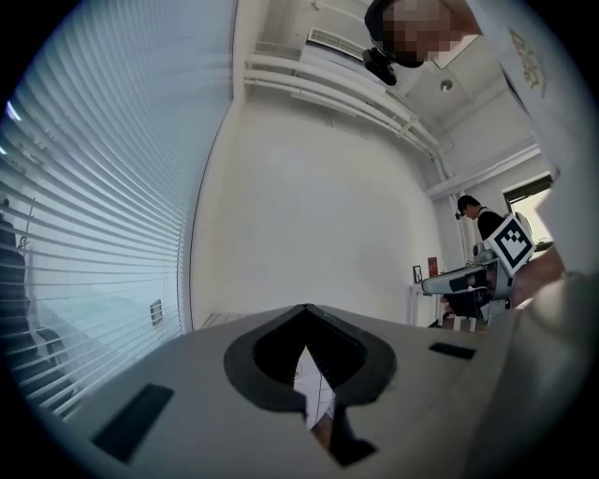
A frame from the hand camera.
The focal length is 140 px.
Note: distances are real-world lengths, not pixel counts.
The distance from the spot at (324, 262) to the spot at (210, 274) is 813 millimeters.
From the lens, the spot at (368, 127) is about 1704 millimeters away.
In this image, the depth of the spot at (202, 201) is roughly 663 millimeters.
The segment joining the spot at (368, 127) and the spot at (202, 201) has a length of 2379 millimeters.
